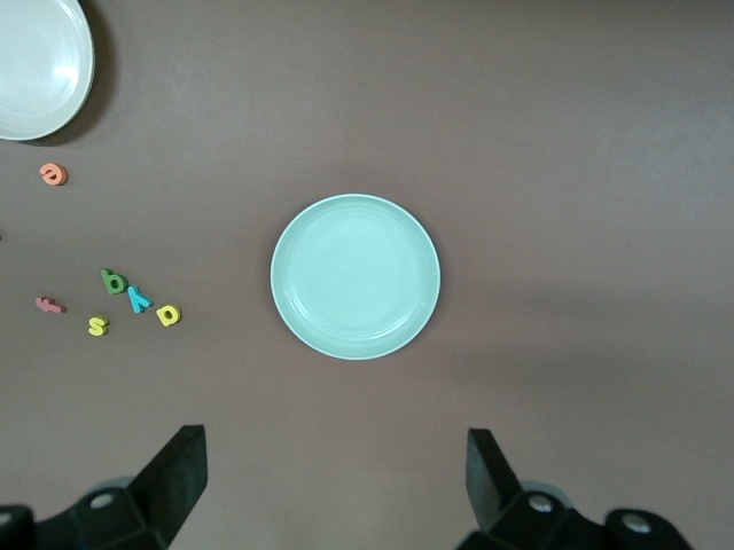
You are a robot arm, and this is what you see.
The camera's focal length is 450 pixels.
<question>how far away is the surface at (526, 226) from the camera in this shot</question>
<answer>0.521 m</answer>
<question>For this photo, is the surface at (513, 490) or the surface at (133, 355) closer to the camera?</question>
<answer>the surface at (513, 490)</answer>
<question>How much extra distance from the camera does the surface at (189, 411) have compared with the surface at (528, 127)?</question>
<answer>0.098 m</answer>
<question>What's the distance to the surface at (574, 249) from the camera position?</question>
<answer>0.524 m</answer>
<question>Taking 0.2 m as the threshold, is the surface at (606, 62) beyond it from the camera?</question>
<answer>yes</answer>
